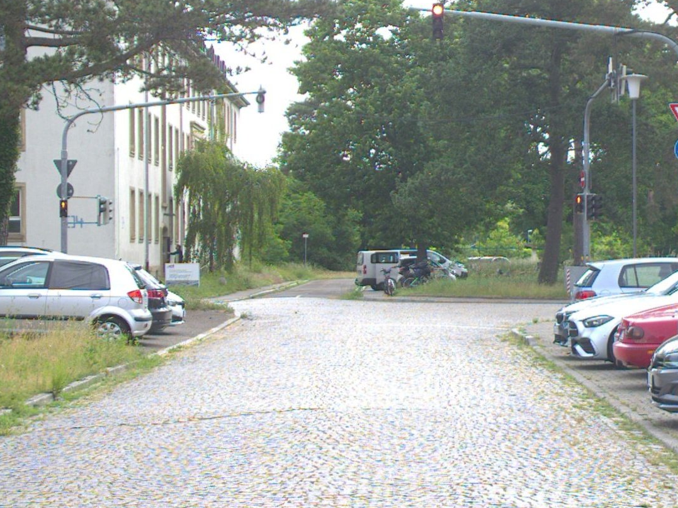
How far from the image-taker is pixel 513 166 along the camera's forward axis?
75.3m

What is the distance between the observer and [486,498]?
44.2ft

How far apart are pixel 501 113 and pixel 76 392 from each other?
5534cm

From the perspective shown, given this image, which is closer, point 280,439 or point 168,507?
point 168,507

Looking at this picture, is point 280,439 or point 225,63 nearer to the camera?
point 280,439

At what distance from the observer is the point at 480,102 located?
254 feet

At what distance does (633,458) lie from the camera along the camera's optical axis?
55.6ft

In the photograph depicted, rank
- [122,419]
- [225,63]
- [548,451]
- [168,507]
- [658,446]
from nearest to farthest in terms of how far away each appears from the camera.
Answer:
[168,507] < [548,451] < [658,446] < [122,419] < [225,63]

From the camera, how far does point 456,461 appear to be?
16031 millimetres

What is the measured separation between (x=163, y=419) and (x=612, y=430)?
419cm

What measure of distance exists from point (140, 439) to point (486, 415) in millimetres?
3982

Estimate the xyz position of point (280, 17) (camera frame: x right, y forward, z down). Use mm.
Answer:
(-1511, 55868, -6081)

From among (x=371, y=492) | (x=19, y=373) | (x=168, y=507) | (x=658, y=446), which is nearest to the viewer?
(x=168, y=507)

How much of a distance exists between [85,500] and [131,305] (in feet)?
67.4

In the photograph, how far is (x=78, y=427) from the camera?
64.7 ft

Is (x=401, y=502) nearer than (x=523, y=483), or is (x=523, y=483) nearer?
(x=401, y=502)

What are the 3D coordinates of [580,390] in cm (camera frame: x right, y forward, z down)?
(284, 2538, 160)

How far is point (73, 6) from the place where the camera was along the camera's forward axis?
168 ft

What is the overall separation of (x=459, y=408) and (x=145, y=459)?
5968 millimetres

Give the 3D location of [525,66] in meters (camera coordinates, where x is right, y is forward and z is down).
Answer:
(6.43, 74.41, -6.45)

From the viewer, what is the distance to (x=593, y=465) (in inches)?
631

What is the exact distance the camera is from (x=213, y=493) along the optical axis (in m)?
13.7

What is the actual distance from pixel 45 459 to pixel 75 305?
17567mm
